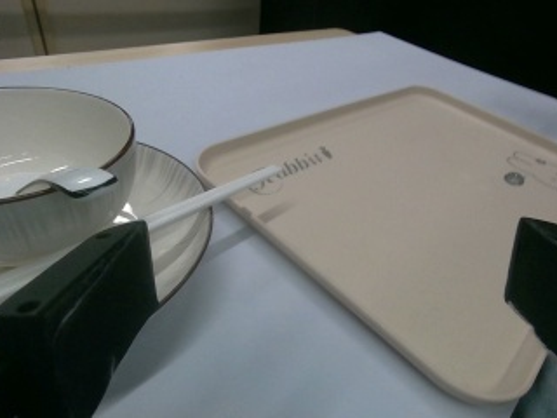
The point at <321, 399> lies at roughly 178mm from the camera.
The distance from the camera to the point at <516, 201> is 336mm.
The point at <530, 105> lies at roughly 544mm from the camera.
Along the camera's viewing axis, the point at <183, 26> is 1798mm out.
The point at <510, 215> appears at a camera distance of 317mm.
The range offset of the point at <368, 356> beyond the point at <174, 399> is 28mm.
